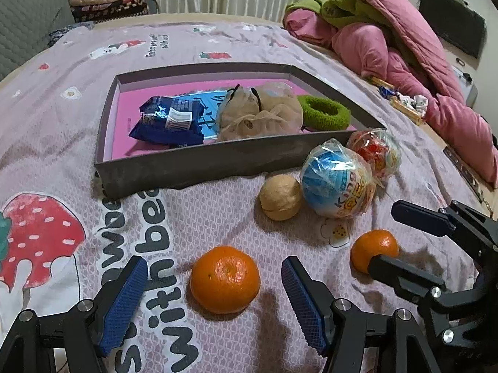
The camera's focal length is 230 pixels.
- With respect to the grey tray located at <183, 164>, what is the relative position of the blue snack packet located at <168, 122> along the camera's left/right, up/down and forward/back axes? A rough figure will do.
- left: 17 mm, up: 41 mm, forward: 25 mm
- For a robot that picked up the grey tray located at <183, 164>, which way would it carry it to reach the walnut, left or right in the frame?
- right
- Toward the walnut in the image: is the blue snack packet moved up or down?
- down
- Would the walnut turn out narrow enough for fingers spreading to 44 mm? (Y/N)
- Y
